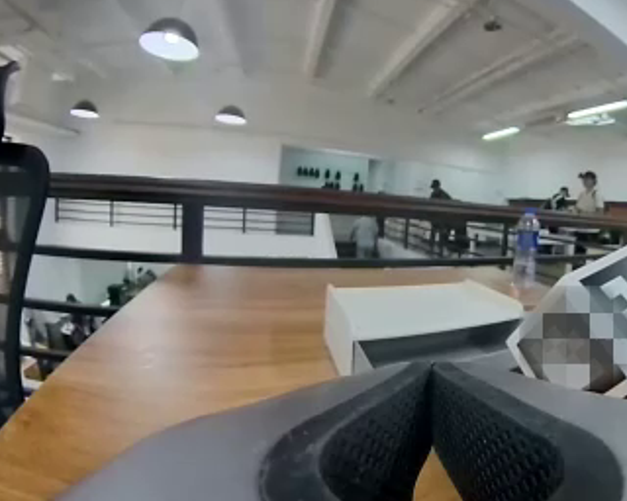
Give me the direct distance from the box near <412, 321> to the point at <565, 157>. In feet, please. Reply in plain English.
The distance of the box near <412, 321> from the point at <565, 157> is about 21 ft.
Say the depth of the box near <412, 321>. In feet, please. Reply in plain English.
From the lens, the box near <412, 321> is about 1 ft away.
The point at <171, 351>: less than 0.91 ft from camera?
No
Let me know how far beyond the point at <475, 47> the point at <453, 65> sits along the viewing direction. In feet, please. Reply in plain English.
Behind the point at <475, 47>, at a greater camera distance, sits the point at <453, 65>, by 2 ft.
The point at <412, 139> to the point at <453, 65>, how far, in feet? Reply in plain English.
The Euclidean distance from the point at <412, 139> to the point at <453, 65> measures 6 ft.
